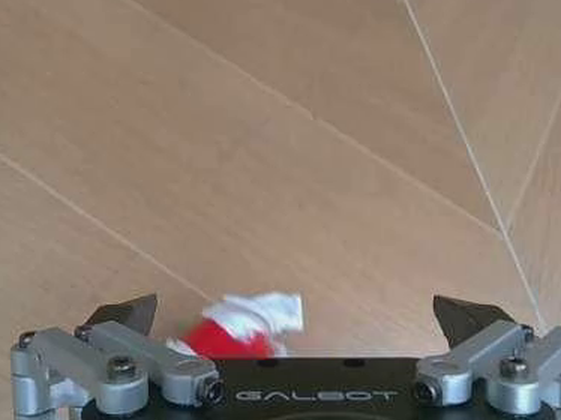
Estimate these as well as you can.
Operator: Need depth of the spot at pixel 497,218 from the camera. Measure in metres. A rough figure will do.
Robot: Around 0.38 metres.
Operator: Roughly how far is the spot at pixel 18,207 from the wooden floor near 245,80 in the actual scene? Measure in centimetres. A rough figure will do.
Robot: It comes to 16 centimetres.
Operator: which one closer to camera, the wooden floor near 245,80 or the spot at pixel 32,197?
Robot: It looks like the spot at pixel 32,197 is nearer.
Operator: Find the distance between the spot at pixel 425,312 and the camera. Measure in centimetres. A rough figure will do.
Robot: 34 centimetres or so.
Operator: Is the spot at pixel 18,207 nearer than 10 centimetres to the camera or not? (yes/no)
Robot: no
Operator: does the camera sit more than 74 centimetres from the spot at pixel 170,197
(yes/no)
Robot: no
